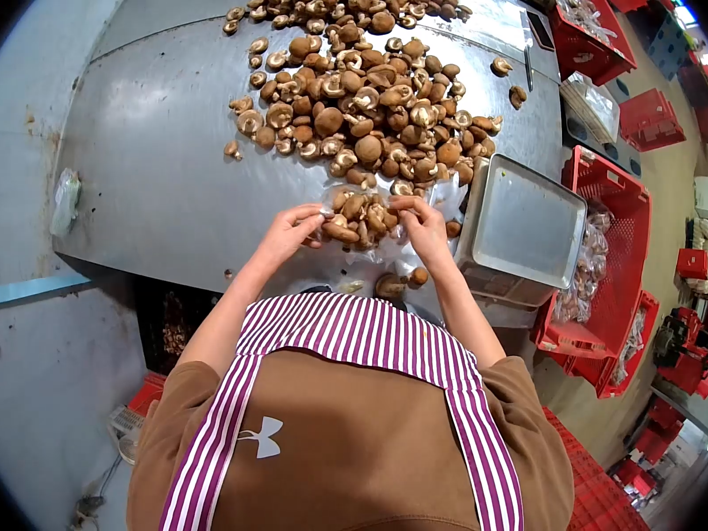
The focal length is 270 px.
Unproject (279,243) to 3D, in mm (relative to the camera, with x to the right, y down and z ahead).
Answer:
(-112, -34, 401)

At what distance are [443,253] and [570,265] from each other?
1.389 feet

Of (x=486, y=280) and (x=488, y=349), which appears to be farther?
(x=486, y=280)

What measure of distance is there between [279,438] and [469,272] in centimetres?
53.0

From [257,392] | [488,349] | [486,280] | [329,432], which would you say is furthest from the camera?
[486,280]

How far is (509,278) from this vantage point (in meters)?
0.563

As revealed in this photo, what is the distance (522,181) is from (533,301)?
1.067 ft

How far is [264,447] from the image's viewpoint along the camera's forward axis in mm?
164

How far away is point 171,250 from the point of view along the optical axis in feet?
2.023

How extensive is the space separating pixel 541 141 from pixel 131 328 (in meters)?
2.039

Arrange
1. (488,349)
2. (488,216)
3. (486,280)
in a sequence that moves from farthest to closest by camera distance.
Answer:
1. (486,280)
2. (488,216)
3. (488,349)

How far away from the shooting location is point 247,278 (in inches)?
15.19

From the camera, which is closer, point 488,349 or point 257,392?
point 257,392

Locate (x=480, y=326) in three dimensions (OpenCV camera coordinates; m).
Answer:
(0.202, 0.098, 0.393)

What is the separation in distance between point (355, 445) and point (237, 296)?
0.929 ft

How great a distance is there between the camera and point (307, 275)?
24.20 inches

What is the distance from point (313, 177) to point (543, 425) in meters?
0.599

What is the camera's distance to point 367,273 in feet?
2.105

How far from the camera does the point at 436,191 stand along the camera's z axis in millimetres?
545

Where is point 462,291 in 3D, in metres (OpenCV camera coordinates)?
(0.173, 0.042, 0.410)

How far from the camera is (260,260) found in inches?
15.50

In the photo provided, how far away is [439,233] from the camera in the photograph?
1.369 feet
